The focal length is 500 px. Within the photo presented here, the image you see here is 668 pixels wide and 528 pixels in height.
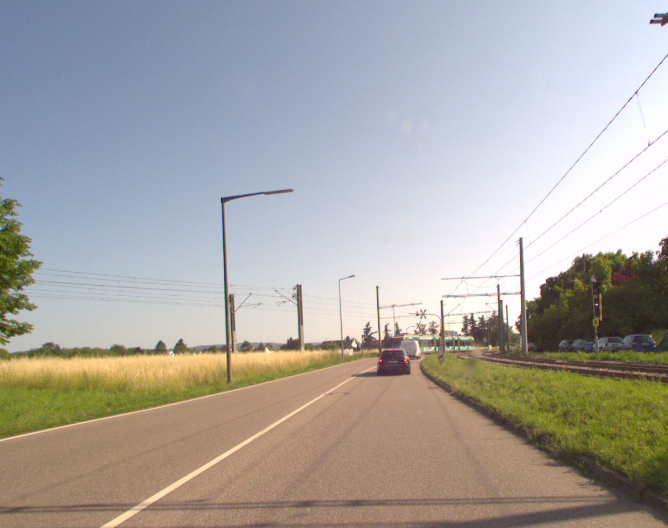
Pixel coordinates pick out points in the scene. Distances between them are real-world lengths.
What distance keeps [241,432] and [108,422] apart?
361 cm

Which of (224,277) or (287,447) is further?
(224,277)

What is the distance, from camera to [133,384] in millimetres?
19424

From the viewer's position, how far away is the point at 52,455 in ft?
25.1

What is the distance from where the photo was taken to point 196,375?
2370 cm

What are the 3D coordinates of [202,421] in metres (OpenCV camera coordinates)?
(-2.85, 3.43, 10.87)

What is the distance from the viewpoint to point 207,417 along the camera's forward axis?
11567mm

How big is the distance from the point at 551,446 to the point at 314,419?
5.37 meters

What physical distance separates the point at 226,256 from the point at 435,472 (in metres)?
19.5

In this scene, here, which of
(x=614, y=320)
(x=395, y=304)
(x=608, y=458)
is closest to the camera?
(x=608, y=458)

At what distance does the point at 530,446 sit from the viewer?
706 centimetres

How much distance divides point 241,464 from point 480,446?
3.49m

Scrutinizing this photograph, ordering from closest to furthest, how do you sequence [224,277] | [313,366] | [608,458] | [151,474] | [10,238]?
[608,458], [151,474], [10,238], [224,277], [313,366]

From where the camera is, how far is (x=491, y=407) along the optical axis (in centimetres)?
1045

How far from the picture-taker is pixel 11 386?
68.4ft

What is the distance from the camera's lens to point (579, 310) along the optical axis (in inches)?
2030

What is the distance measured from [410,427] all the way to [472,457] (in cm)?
280

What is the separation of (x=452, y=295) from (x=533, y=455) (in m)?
42.0

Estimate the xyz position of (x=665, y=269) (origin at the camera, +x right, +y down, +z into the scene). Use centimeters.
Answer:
(3187, 45, 4651)

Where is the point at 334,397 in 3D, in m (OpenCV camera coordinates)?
(0.05, 4.14, 15.44)

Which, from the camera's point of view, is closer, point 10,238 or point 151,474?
point 151,474

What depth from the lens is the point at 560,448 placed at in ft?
21.1

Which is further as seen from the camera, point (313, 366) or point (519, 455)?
point (313, 366)
